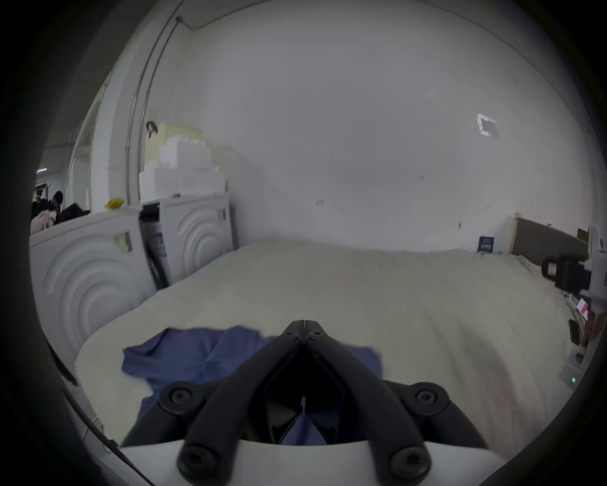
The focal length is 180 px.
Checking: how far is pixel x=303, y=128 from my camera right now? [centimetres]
98.2
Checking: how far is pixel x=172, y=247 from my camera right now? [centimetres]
66.1
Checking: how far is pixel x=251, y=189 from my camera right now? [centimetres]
116.8
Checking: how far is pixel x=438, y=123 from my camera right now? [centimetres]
77.1
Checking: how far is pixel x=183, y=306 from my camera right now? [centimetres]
44.7
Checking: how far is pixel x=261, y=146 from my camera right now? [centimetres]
107.0
